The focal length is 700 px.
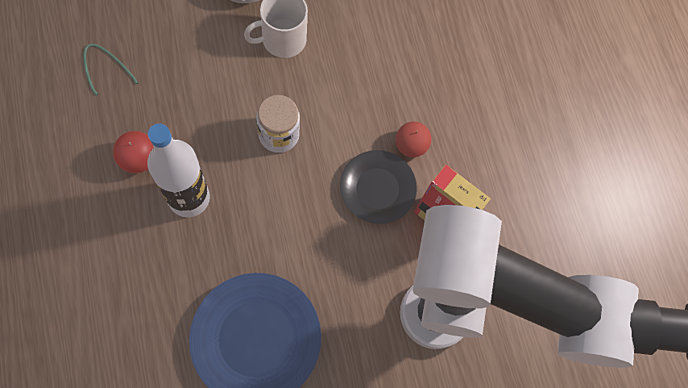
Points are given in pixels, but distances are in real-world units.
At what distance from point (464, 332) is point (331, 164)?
425mm

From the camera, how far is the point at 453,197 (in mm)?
1122

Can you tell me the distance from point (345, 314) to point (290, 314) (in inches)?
3.80

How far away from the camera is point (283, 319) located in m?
1.212

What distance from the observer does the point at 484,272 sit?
80.6 cm

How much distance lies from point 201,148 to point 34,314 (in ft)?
1.333

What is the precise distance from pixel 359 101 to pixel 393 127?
84 millimetres

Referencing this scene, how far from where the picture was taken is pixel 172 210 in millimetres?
1258

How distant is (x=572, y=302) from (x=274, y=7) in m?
0.803

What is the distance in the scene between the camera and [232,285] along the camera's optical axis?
1209 millimetres

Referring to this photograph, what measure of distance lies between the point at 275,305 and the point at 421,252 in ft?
1.485

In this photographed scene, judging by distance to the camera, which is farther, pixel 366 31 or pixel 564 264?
pixel 366 31

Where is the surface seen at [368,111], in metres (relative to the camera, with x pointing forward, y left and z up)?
(1.349, -0.048, 0.159)

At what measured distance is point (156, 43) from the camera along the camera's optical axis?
1.360m

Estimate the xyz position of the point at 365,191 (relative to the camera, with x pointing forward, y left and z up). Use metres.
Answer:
(1.294, -0.040, 0.004)

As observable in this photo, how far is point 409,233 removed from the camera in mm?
1280

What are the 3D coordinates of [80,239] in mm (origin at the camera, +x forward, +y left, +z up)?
(1233, 465, -81)

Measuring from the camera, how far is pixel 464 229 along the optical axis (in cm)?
81.2

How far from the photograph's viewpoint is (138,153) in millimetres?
1221
